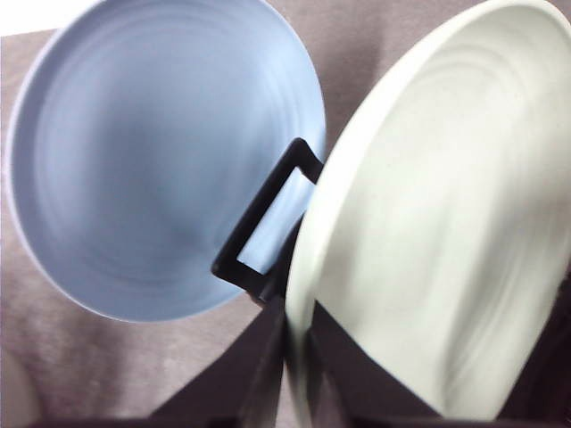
Query: Distance from camera: which is greater, pixel (408, 207) or pixel (295, 264)?
Result: Comparing pixel (408, 207) with pixel (295, 264), the object at greater depth is pixel (408, 207).
Query: What's the depth of pixel (52, 410) in this frame? No need to be exact.
Result: Seen from the camera, pixel (52, 410) lies at a depth of 34 cm.
Query: From pixel (297, 126), how far is pixel (169, 332)? No need to be exact.
Result: Pixel (169, 332) lies at a distance from pixel (297, 126) of about 20 cm.
Query: Which is nearer in depth, pixel (517, 245) or pixel (400, 216)?
Result: Looking at pixel (517, 245) and pixel (400, 216), what sits nearer the lens is pixel (400, 216).
